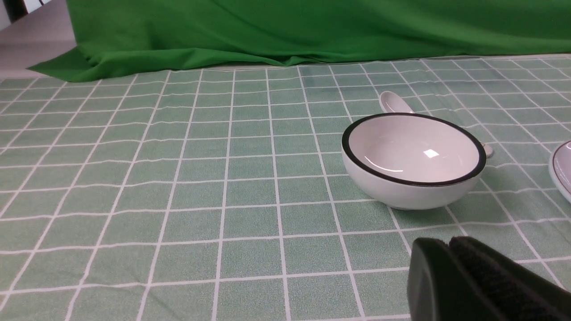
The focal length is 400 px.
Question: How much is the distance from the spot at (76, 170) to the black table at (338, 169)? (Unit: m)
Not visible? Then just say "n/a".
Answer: n/a

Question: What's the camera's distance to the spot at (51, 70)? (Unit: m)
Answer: 0.599 metres

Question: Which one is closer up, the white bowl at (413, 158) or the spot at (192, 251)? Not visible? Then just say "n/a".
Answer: The spot at (192, 251)

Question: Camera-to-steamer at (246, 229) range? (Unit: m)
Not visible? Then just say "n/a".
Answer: n/a

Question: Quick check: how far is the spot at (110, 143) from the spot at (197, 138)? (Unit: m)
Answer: 0.094 metres

